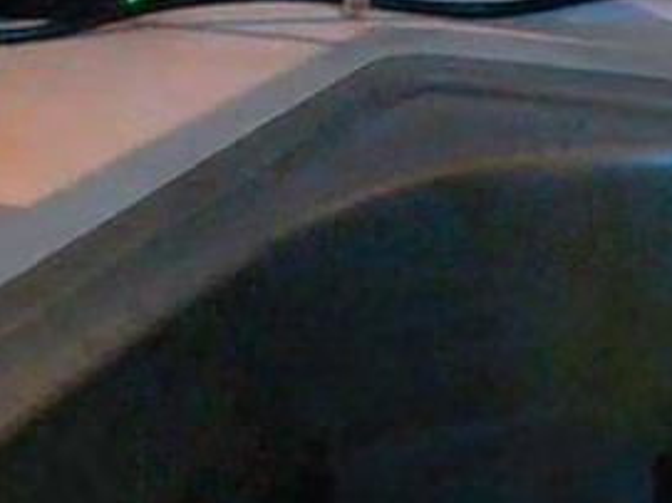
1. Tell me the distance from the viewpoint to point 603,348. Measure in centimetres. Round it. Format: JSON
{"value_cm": 29}
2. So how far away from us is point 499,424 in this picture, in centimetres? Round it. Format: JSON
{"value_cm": 30}
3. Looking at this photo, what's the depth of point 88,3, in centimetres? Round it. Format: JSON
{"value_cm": 44}
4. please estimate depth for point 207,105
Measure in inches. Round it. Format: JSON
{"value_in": 13}
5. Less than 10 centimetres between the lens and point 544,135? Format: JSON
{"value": false}
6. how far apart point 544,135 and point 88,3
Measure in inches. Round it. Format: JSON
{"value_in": 9}
